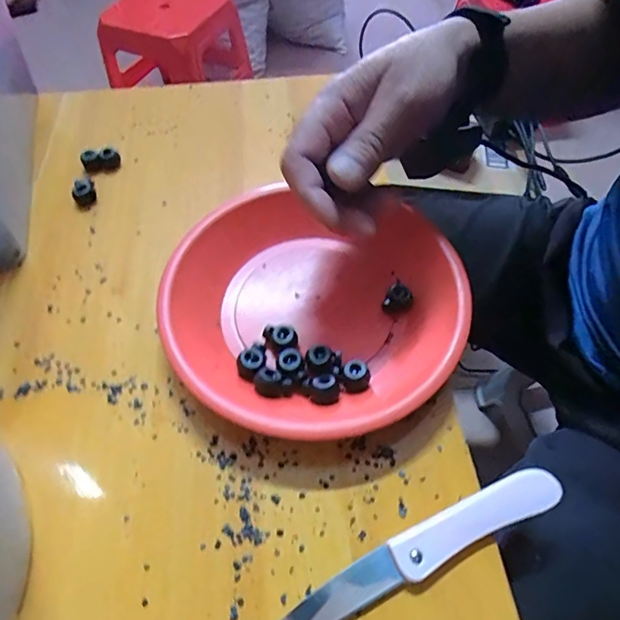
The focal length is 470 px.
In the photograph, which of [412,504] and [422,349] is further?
[422,349]

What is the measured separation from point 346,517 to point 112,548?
125 mm

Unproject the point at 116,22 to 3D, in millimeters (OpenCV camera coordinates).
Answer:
(-383, -569, 926)

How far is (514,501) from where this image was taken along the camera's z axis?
0.248 metres

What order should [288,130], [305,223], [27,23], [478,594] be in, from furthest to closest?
[27,23] > [288,130] > [305,223] > [478,594]

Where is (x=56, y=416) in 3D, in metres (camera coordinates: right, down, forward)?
(-0.155, 0.065, 0.287)

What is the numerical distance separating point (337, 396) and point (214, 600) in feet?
0.405

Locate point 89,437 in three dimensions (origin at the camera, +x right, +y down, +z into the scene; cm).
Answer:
(-13.3, 7.6, 28.0)

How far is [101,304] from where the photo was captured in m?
0.332

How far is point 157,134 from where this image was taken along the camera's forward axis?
438 millimetres

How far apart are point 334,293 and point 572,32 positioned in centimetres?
25.1

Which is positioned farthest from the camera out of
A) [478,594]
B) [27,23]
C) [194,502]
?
[27,23]

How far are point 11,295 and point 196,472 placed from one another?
0.645 ft

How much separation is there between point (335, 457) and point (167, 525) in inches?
3.90

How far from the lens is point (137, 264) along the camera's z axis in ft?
1.162

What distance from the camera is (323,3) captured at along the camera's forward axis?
1.267m

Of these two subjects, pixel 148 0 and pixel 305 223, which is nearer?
pixel 305 223

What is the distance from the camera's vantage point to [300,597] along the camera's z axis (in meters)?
0.233

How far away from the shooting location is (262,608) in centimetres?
23.0

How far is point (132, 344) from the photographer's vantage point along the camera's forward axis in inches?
12.40

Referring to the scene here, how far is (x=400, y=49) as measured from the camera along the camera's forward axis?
0.858 ft

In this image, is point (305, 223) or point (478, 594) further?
point (305, 223)

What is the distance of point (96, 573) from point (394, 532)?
15.7 cm
